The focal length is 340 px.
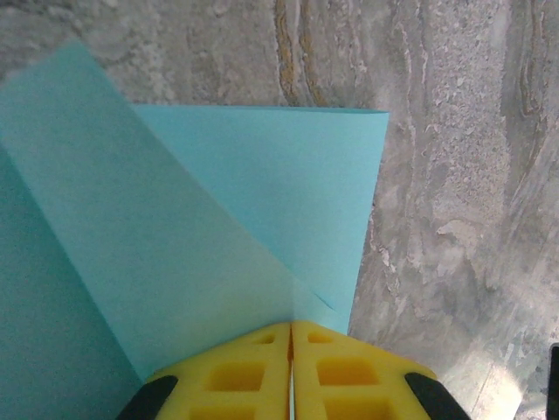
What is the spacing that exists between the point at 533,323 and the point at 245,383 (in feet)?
1.284

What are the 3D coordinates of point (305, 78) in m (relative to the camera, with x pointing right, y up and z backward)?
(0.004, 0.028, -0.071)

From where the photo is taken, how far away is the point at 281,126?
0.226 feet

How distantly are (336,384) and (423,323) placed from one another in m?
0.099

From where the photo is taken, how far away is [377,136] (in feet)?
0.293

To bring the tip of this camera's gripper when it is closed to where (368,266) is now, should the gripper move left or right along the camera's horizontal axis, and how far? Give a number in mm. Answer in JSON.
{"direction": "right", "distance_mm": 26}

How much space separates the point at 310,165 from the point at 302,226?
15 millimetres

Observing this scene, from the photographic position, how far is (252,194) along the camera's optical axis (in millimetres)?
70

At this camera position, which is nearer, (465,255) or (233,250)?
(233,250)

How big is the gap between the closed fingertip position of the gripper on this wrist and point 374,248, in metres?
0.039

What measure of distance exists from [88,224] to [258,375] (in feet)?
0.145

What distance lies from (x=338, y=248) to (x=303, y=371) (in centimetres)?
3.8

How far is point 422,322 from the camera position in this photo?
15.4cm

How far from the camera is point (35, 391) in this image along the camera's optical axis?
0.054 m

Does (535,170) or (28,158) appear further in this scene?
(535,170)

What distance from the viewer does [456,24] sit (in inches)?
3.97

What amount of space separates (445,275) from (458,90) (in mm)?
82

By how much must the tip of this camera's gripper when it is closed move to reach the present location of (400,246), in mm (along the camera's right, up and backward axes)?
(39, 23, -27)

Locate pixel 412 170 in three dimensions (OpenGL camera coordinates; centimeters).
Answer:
(4.1, 1.3, -11.0)

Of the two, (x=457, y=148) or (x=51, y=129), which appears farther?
(x=457, y=148)

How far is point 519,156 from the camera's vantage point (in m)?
0.170

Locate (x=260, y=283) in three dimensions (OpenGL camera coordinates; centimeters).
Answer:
(-0.5, -1.7, -7.9)

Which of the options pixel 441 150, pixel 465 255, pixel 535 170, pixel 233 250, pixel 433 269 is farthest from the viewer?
pixel 535 170

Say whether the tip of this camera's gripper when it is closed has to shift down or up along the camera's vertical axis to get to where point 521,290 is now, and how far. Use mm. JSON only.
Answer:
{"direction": "down", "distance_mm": 29}

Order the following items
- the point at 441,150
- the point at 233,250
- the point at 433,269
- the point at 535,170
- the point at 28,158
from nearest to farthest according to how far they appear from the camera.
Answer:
1. the point at 28,158
2. the point at 233,250
3. the point at 441,150
4. the point at 433,269
5. the point at 535,170

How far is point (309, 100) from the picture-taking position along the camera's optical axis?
0.074 metres

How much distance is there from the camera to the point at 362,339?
0.403 ft
